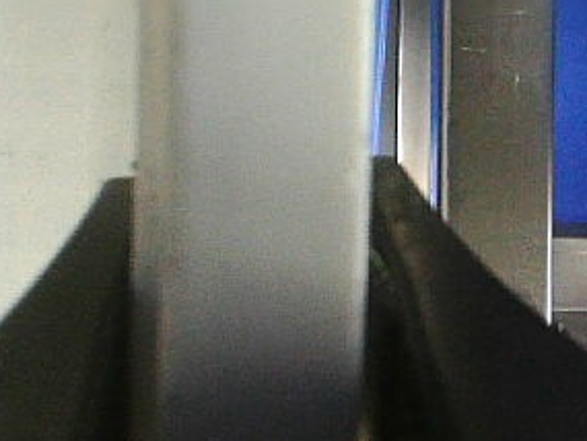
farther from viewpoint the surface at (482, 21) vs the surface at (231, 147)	the surface at (482, 21)
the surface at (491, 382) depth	0.08 metres
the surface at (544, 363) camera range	0.08 metres
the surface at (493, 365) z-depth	0.08 metres
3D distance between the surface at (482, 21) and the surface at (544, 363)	0.24 metres
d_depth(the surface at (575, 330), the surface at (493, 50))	0.05 metres
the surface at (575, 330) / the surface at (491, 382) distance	0.30 metres
